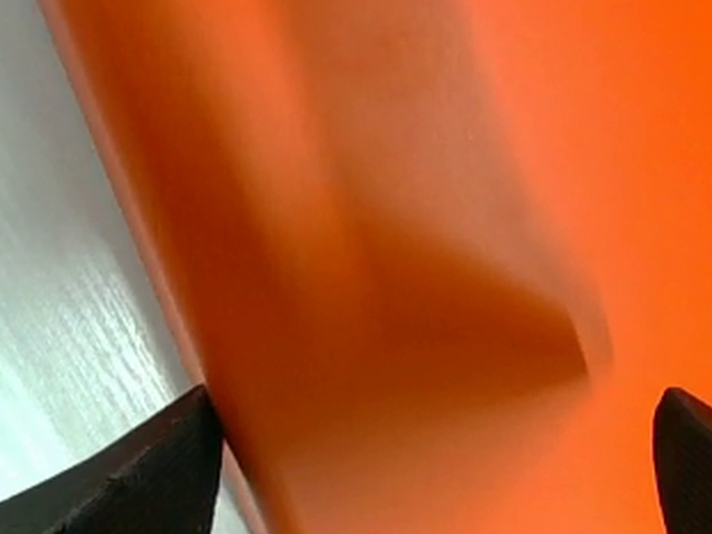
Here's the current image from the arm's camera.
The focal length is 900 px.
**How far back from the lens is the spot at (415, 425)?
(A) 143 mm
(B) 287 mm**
A

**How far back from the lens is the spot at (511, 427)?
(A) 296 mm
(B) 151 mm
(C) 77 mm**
B

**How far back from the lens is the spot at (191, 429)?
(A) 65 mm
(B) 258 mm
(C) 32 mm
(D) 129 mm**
D

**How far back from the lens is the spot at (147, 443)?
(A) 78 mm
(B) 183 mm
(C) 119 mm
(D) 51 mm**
C

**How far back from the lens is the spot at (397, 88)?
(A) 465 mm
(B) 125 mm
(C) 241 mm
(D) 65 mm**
B

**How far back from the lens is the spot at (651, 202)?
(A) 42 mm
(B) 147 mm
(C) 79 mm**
B

